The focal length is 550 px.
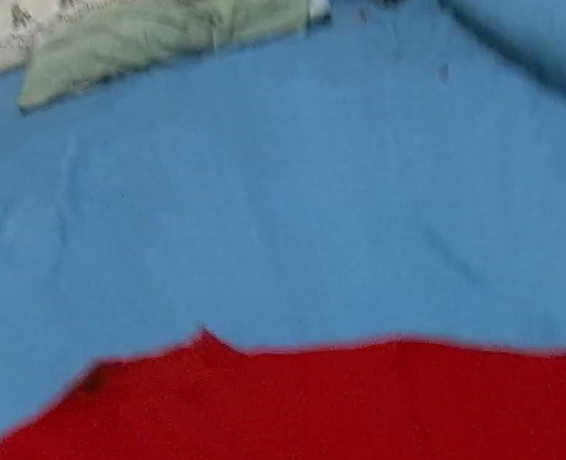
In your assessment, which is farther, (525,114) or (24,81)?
(24,81)

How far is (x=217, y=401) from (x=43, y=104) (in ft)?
2.999

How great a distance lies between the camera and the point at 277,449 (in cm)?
27.8

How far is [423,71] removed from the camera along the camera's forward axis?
73.2 centimetres

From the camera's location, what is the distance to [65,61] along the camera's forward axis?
3.355ft

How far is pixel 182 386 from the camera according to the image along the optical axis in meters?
0.334

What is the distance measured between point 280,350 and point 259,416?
53mm

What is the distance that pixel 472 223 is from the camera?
41.0 cm

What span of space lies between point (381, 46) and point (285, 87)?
21.2 cm

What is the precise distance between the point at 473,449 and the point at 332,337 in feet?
0.399

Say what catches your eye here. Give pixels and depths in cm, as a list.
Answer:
- red long-sleeved sweater (390, 438): 26.8 cm
- blue bed sheet (316, 216): 46.6 cm
- green pillow (168, 29): 100.8 cm

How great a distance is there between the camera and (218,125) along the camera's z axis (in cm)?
69.0

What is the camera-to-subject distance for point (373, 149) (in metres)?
0.549

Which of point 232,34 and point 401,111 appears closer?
point 401,111

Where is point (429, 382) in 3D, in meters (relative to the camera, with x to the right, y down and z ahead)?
(0.083, 0.086, 0.294)

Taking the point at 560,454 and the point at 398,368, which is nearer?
the point at 560,454

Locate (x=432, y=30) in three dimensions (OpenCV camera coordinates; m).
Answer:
(0.243, -0.363, 0.904)

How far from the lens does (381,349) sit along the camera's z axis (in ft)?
1.061
